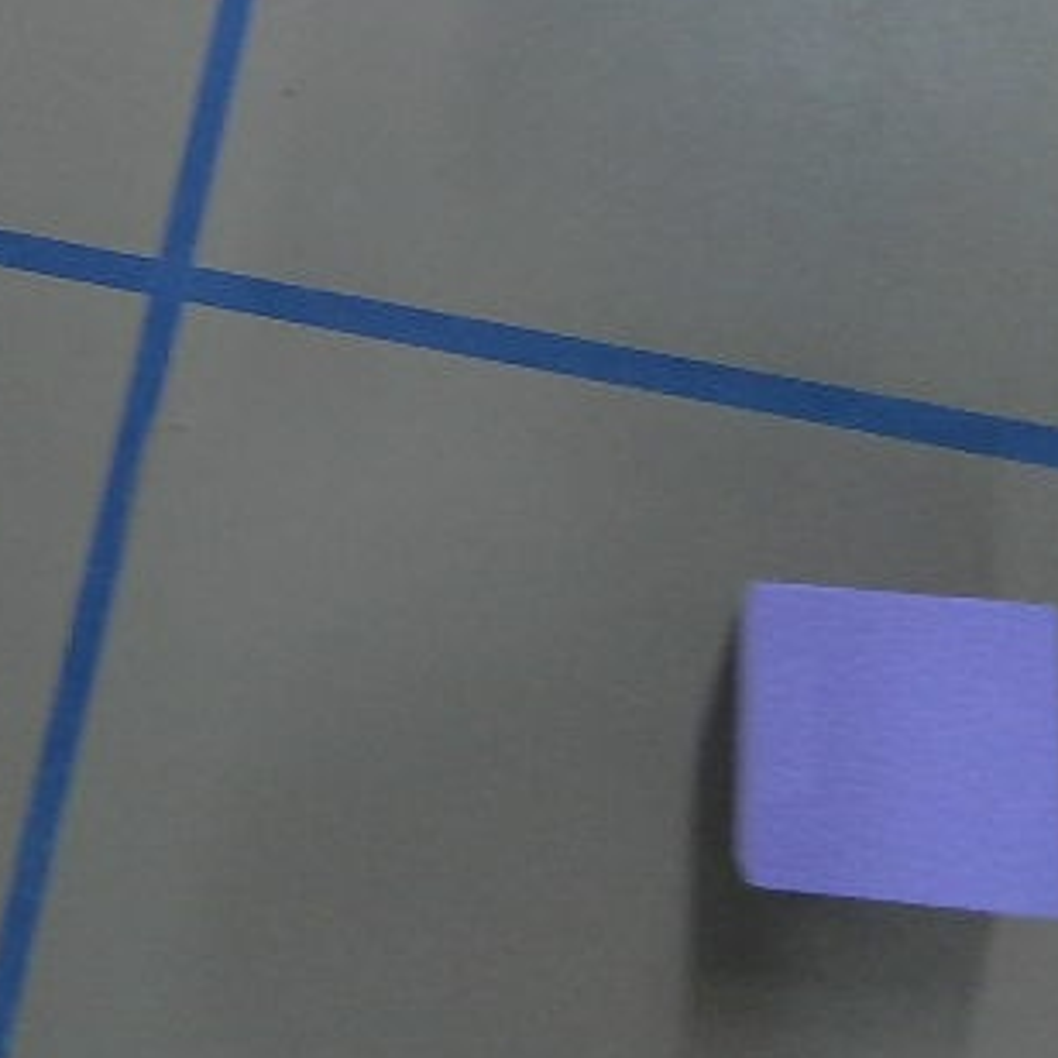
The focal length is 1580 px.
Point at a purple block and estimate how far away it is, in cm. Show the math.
Location: (901, 753)
Opposite edges: (887, 905), (911, 597)
Size in the image = sqrt((911 - 887)**2 + (905 - 597)**2) = 309 px
Physical size ~ 6.0 cm
Distance = focal length * physical size / size in the image = 1580 * 6.0 / 309 = 30.7 cm
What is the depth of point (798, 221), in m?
0.412
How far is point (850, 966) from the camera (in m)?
0.373
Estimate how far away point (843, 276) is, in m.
0.408
